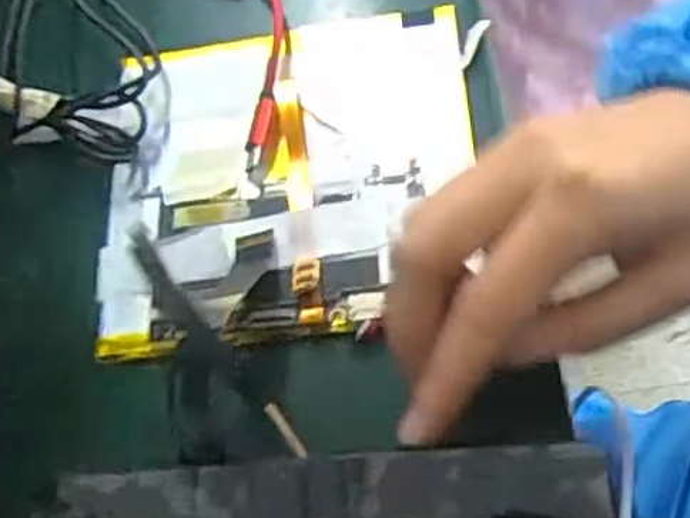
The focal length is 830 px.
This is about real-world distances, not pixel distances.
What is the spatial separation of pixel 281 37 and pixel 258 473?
0.171 m

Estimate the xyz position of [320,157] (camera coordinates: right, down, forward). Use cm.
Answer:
(-0.8, -3.5, 29.0)

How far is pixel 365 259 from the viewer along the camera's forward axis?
0.879ft

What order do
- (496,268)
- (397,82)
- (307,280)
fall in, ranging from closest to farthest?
(496,268) < (307,280) < (397,82)

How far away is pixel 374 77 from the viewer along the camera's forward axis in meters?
0.305

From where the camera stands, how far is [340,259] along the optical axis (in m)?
0.269

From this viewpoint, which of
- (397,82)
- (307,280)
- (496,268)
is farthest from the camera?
(397,82)

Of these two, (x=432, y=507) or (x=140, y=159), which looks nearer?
(x=432, y=507)

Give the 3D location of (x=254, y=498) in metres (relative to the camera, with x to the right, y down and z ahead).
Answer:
(-0.023, 0.062, 0.215)

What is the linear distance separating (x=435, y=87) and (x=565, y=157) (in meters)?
0.107

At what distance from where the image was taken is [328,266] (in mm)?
268

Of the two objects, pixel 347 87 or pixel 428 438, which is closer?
pixel 428 438

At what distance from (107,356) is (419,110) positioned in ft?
0.441

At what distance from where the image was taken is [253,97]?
0.306 meters

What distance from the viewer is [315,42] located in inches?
12.45

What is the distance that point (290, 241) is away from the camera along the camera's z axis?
0.904 ft

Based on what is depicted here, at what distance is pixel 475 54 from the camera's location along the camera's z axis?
301mm

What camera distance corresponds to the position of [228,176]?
0.974 feet

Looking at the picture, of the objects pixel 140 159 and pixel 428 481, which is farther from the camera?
pixel 140 159

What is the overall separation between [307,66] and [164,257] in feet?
0.291

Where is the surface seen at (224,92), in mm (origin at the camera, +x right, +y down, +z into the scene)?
(-44, -61, 313)

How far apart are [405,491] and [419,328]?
42 millimetres

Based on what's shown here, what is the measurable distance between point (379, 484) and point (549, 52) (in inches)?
21.26
